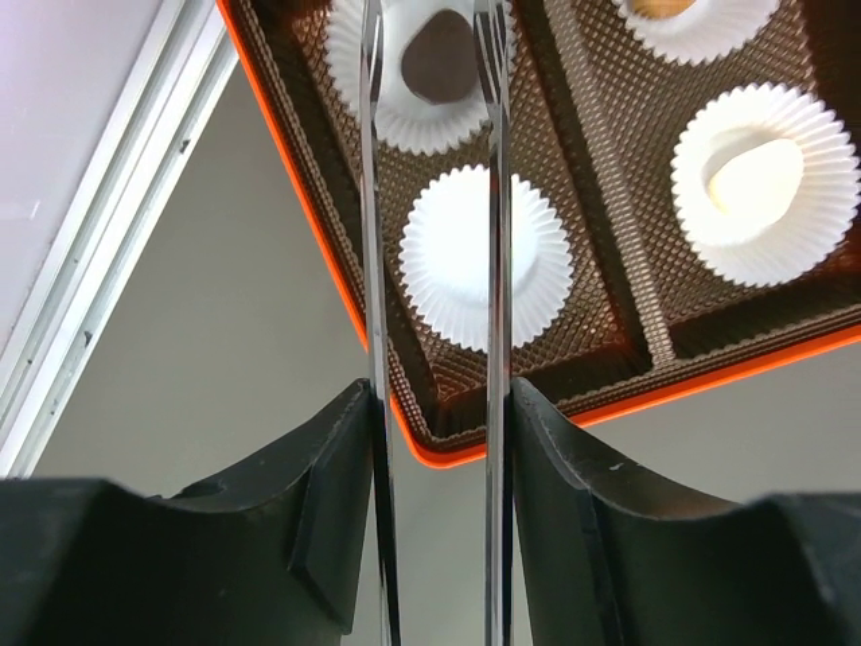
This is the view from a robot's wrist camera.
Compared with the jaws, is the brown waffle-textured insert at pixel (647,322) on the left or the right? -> right
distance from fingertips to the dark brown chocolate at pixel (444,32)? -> around 11.0 centimetres
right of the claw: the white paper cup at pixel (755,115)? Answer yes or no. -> yes
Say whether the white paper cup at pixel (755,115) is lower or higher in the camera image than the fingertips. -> higher
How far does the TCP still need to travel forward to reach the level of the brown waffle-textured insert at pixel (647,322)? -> around 5.0 centimetres
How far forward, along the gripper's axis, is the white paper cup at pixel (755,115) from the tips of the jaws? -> around 10.4 centimetres
